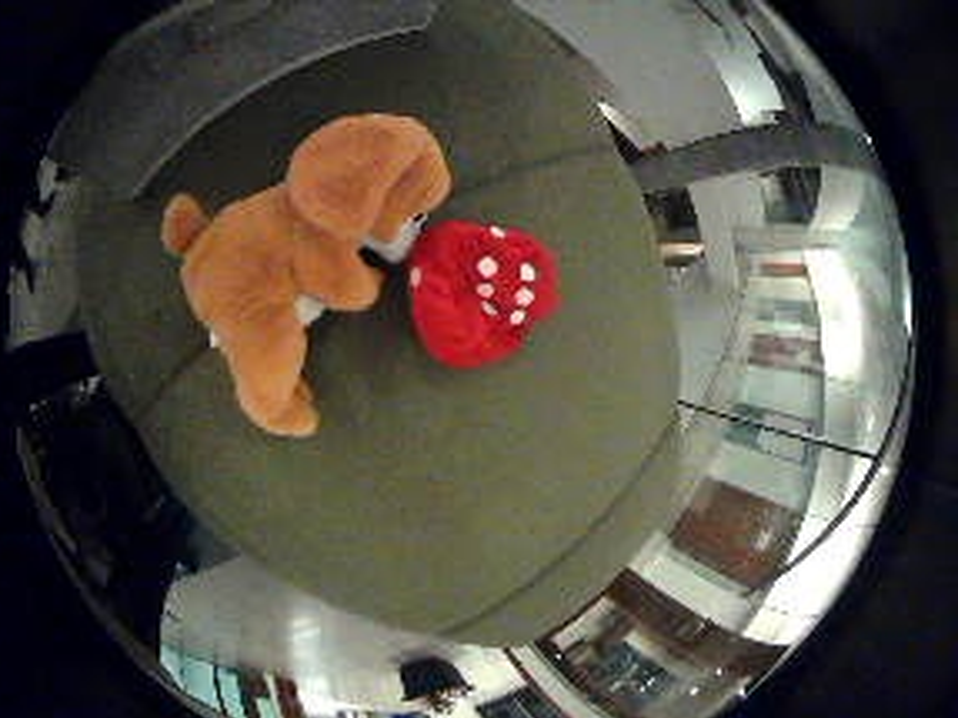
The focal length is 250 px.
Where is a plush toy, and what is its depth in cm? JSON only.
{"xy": [482, 278], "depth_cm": 15.3}
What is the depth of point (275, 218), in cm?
8.8
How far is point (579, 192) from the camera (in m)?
0.259
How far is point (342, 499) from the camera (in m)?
0.191
